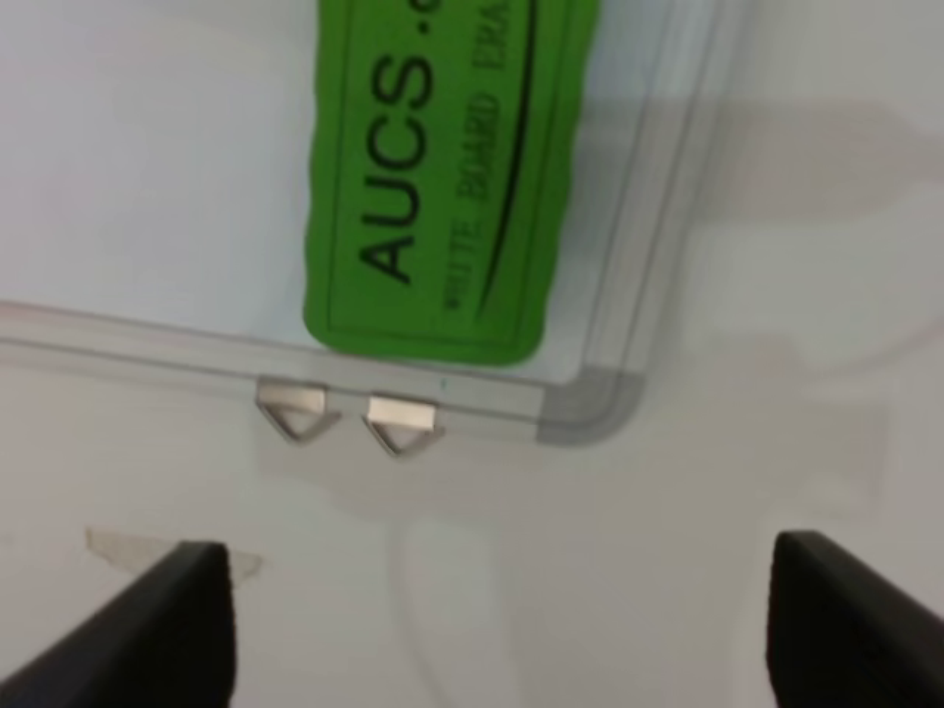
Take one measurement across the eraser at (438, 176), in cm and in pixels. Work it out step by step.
True span ≈ 5.8 cm
Edge pixels: (309, 169), (570, 184)
Span in the image = √((570 - 309)² + (184 - 169)²) = 261 px
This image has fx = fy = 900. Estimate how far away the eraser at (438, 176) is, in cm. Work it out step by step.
Distance from the camera = focal length · true span / span in the image = 900 · 5.8 / 261 = 20.0 cm
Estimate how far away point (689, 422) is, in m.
0.271
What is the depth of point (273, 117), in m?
0.230
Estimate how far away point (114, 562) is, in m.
0.288
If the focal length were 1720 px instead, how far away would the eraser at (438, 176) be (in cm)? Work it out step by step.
Distance from the camera = focal length · true span / span in the image = 1720 · 5.8 / 261 = 38.2 cm
